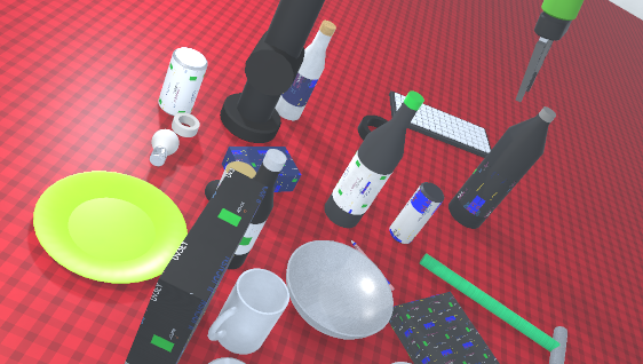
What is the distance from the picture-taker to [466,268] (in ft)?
4.17

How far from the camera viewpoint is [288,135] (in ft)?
4.41

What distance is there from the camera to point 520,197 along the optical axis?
1.57 meters

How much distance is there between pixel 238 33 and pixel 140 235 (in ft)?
2.41

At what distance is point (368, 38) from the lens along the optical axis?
185.6 cm

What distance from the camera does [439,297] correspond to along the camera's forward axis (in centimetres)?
112.8

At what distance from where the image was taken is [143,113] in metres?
1.20

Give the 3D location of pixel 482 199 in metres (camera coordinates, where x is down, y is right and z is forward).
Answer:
(0.038, 0.348, 1.326)

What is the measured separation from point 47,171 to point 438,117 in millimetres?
1010

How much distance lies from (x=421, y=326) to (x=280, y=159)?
39.9 centimetres

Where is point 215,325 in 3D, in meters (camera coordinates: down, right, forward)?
(0.196, -0.144, 0.839)

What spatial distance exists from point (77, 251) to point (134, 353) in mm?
276

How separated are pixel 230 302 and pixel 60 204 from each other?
0.31 m

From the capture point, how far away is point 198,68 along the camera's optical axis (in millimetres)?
1165

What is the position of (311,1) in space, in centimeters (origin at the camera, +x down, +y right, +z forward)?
(-31.4, -1.6, 109.7)

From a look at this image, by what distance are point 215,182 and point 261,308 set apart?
255mm

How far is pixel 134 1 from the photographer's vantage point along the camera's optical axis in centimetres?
146.2

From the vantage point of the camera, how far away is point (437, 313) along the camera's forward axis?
109.5 centimetres
